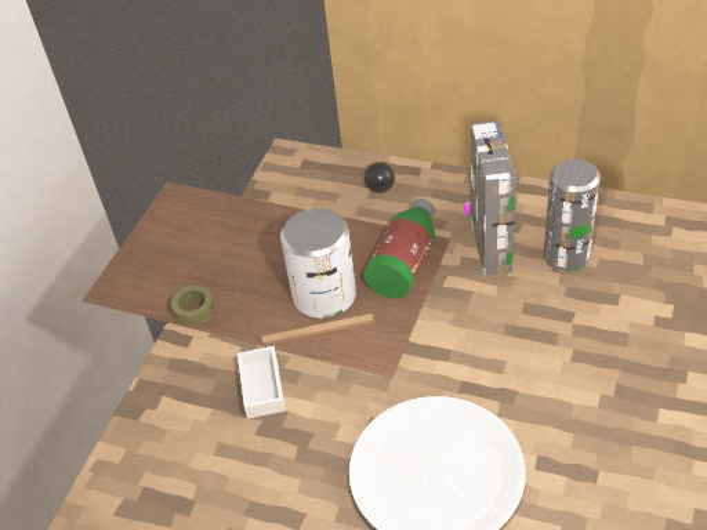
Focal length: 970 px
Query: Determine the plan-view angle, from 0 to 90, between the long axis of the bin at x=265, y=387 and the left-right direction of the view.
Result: 80°
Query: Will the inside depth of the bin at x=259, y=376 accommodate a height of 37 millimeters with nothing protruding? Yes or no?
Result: no
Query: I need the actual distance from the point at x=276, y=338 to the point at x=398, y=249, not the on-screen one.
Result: 170 millimeters
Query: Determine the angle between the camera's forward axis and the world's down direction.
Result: 43°
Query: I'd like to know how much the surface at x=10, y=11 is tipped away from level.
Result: 90°
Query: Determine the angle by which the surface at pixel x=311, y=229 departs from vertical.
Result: 90°
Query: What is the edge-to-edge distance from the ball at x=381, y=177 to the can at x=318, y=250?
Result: 134 millimeters
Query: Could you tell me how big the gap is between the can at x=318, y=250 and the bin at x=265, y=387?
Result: 63 millimeters
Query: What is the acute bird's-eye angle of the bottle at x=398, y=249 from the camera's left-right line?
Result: 68°
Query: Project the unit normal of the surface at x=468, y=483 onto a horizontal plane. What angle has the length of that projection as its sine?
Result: 0°
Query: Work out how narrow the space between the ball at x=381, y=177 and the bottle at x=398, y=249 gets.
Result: 55 millimeters
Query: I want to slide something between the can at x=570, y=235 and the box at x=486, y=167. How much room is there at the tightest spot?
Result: 40 millimeters
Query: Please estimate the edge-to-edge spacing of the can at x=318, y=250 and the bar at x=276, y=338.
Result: 8 millimeters
